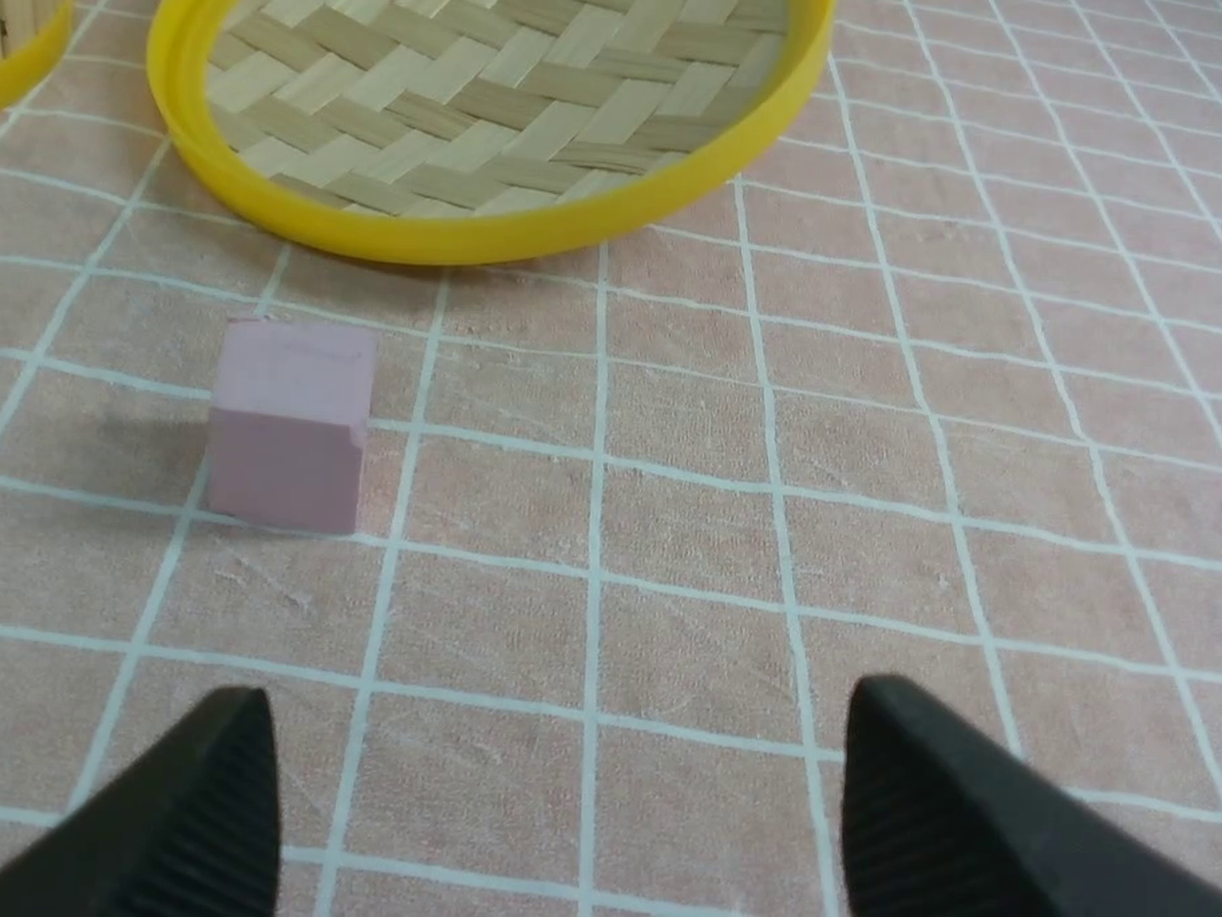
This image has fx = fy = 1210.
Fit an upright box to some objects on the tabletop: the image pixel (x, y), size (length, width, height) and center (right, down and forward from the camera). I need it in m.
- pink block: [289, 407], [0.034, 0.033, 0.036], [-0.074, -0.006, 0.279] m

